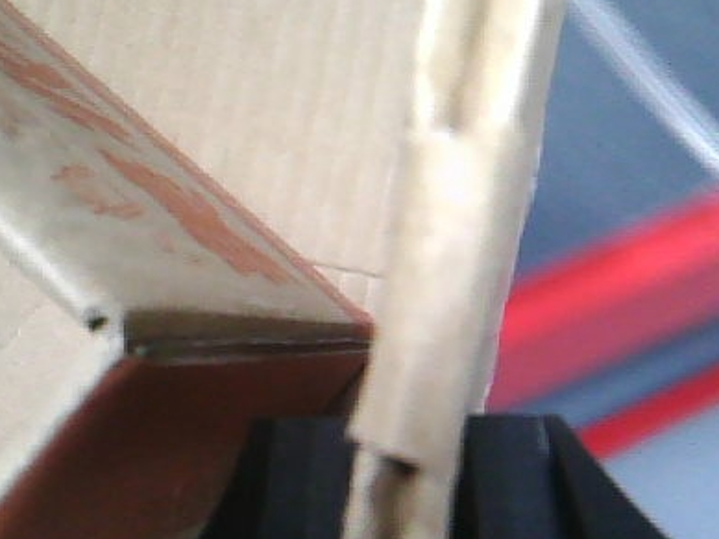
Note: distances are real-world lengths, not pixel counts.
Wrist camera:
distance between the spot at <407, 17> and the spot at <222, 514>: 19 centimetres
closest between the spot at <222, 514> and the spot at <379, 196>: the spot at <222, 514>
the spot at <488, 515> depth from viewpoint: 9 centimetres
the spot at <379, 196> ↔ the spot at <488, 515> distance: 17 centimetres
